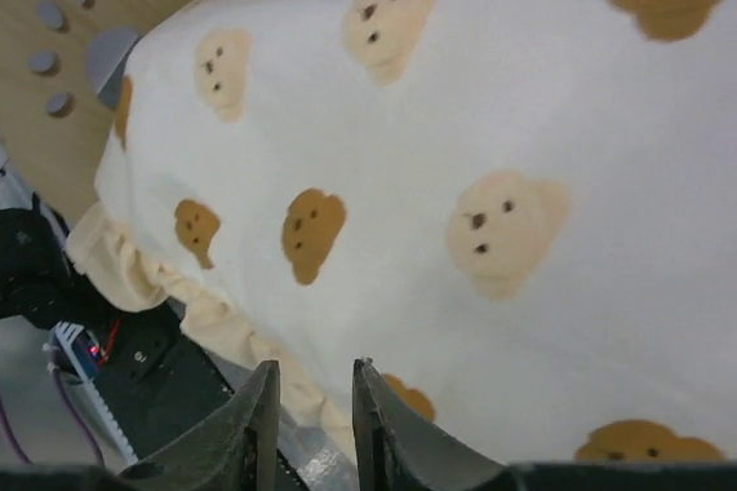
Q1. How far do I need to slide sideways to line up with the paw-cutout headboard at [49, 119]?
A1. 157 millimetres to the left

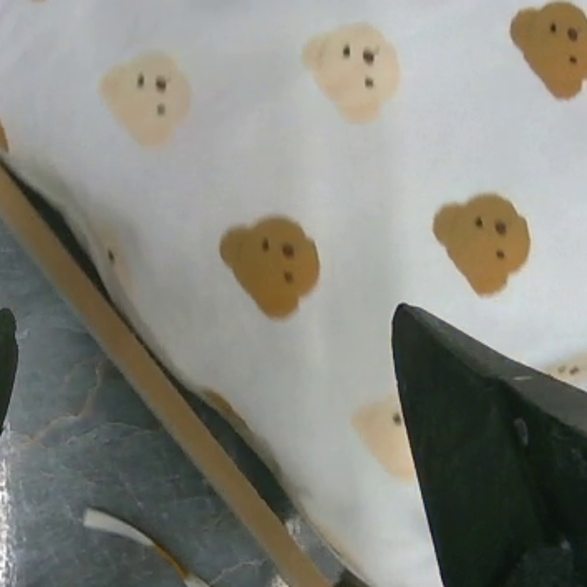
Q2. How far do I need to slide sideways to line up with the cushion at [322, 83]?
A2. 47 millimetres to the right

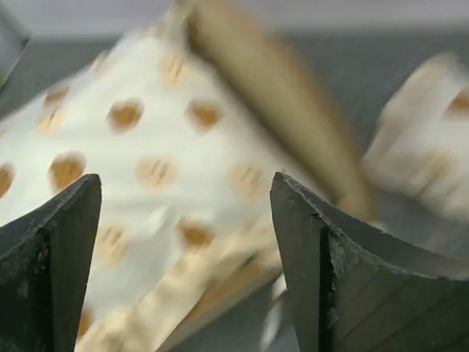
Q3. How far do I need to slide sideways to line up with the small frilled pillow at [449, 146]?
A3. 288 millimetres to the right

